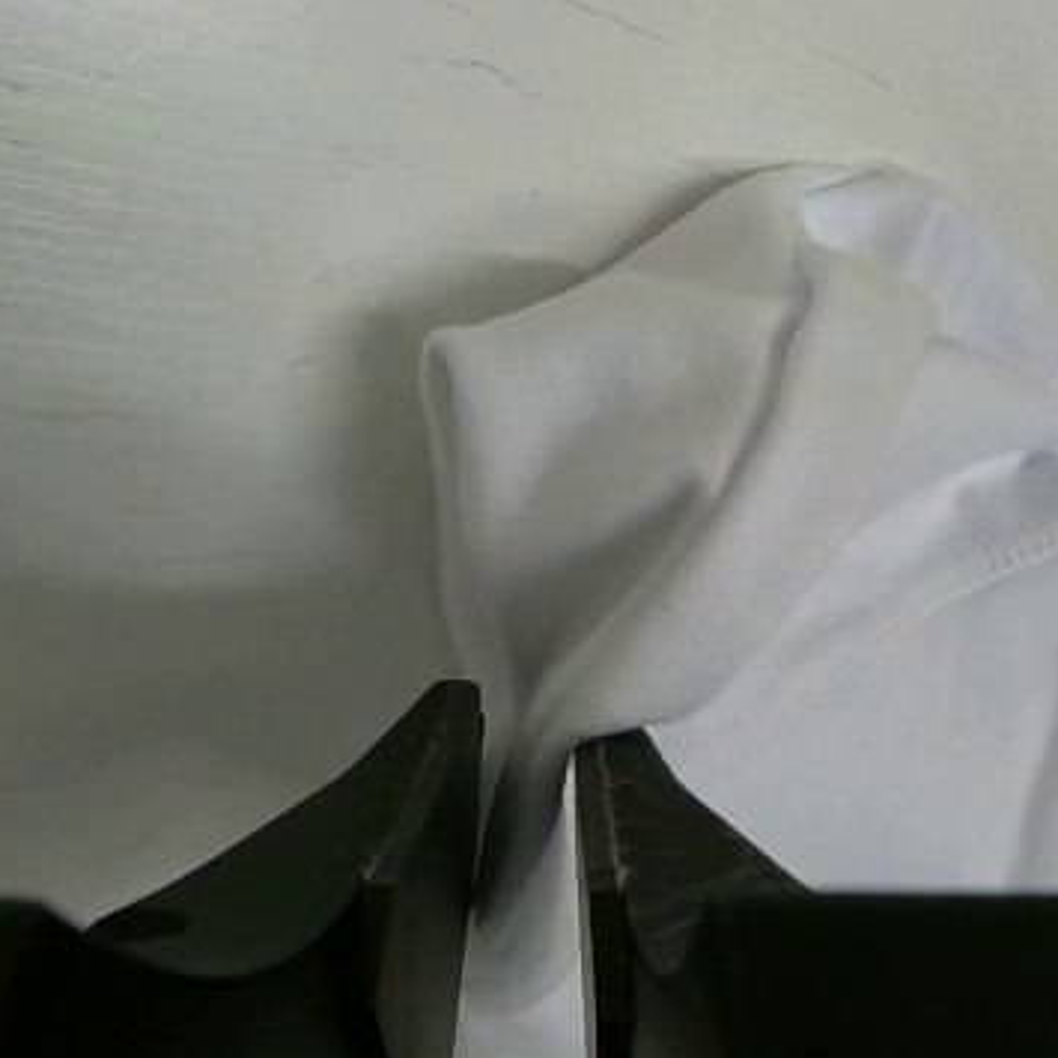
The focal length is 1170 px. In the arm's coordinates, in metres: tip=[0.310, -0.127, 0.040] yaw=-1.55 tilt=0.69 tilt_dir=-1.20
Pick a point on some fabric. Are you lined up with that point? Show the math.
Fabric: pixel (785, 511)
Spot straight below the gripper: (478, 667)
Gap right in the picture ≈ 0.043 m
Gap up in the picture ≈ 0.014 m
Picture right, in the arm's axes = (cos(yaw), sin(yaw)) = (cos(-1.55), sin(-1.55)) = (0.021, -1.000)
Picture up, in the arm's axes = (-sin(yaw), cos(yaw)) = (1.000, 0.021)
Move = gap right × picture right + gap up × picture up = 0.043 × (0.021, -1.000) + 0.014 × (1.000, 0.021) = (0.015, -0.043) m
Target = tip + move = (0.310, -0.127) + (0.015, -0.043) = (0.325, -0.170) m
Length of the move = √(0.015² + (-0.043)²) = 0.046 m
Lined up (within 0.02 m)? 0.046 ≥ 0.02, so no
